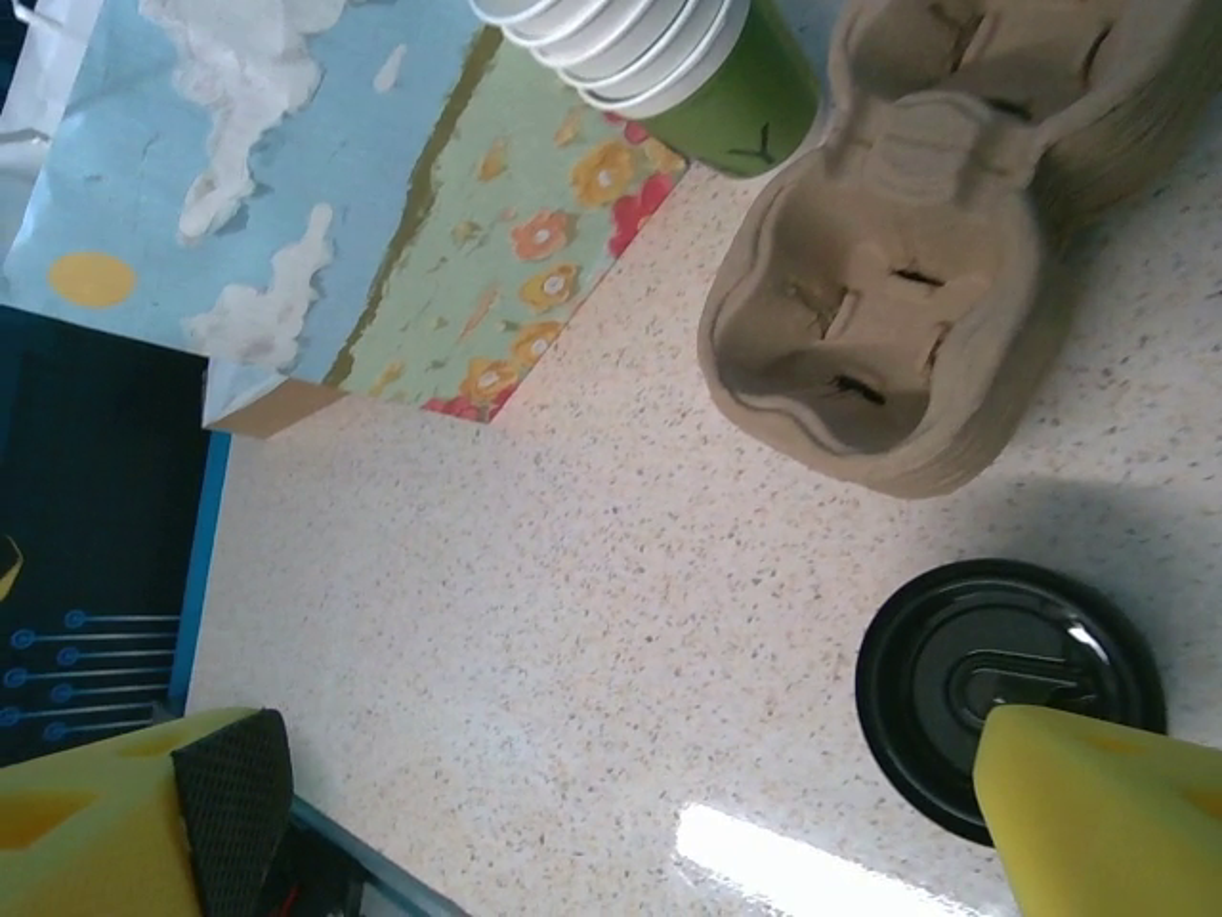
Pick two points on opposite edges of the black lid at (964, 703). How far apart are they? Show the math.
Actual size ≈ 9.1 cm
Edge pixels: (879, 760), (1113, 606)
Size in the image = √((1113 − 879)² + (760 − 606)²) = 280 px
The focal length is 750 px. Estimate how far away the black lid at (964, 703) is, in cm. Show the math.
Distance = focal length × actual size ÷ size in the image = 750 × 9.1 ÷ 280 = 24.4 cm
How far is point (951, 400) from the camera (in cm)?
22.1
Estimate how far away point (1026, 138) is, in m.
0.217
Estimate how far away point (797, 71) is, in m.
0.337
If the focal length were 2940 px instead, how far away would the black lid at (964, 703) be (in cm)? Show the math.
Distance = focal length × actual size ÷ size in the image = 2940 × 9.1 ÷ 280 = 95.5 cm
